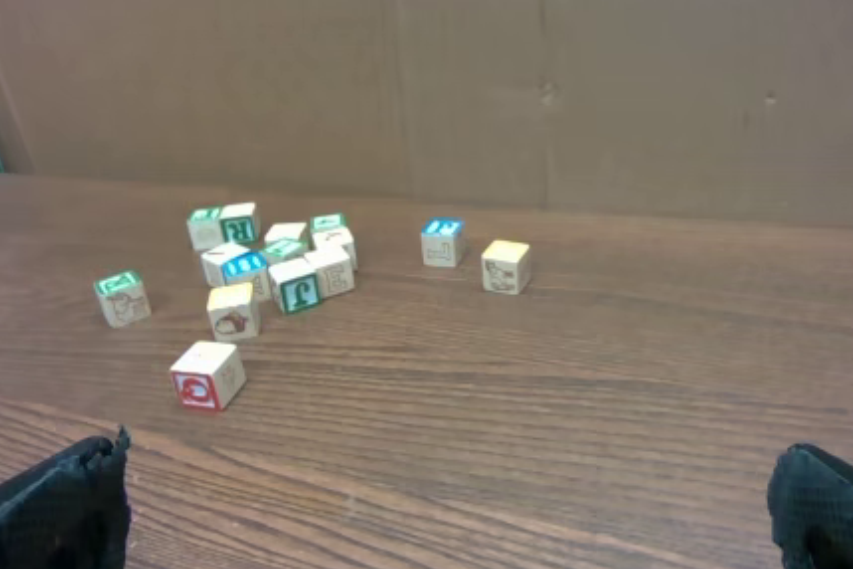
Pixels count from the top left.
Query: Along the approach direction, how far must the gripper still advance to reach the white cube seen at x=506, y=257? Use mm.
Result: 370
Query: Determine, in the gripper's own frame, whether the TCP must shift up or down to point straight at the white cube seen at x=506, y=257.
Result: down
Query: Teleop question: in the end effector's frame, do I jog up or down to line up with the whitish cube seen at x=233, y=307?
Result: down
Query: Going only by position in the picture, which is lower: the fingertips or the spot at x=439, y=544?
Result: The spot at x=439, y=544.
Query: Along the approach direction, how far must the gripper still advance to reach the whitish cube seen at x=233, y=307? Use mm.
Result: 325
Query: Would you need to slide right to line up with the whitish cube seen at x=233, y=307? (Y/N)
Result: N.
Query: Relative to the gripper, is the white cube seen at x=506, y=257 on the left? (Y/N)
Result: N.
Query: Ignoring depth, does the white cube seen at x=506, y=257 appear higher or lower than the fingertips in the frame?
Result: Higher.
